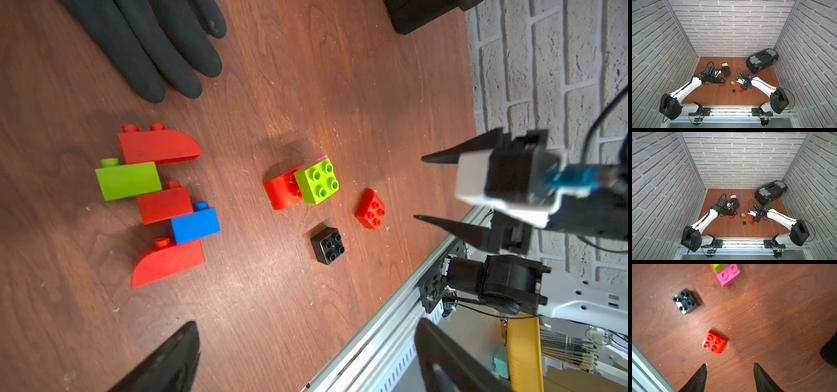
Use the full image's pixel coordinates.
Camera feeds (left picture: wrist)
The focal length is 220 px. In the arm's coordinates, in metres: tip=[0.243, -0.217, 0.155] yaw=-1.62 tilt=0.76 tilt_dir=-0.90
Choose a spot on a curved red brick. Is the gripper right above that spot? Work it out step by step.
Curved red brick: at (157, 146)
Going straight down, the gripper lands at: (223, 256)
Offset right in the image ≈ -0.052 m
Offset up in the image ≈ 0.087 m
Image right, in the arm's axes = (cos(yaw), sin(yaw)) = (cos(-1.62), sin(-1.62)) = (-0.049, -0.999)
Image up, in the arm's axes = (-sin(yaw), cos(yaw)) = (0.999, -0.049)
Move = offset right · image right + offset up · image up = -0.052 · (-0.049, -0.999) + 0.087 · (0.999, -0.049) = (0.089, 0.048) m
New position = tip + move = (0.243, -0.217) + (0.089, 0.048) = (0.332, -0.169) m
Distance to move = √(0.089² + 0.048²) = 0.101 m
Lined up (within 0.02 m)? 0.101 ≥ 0.02, so no
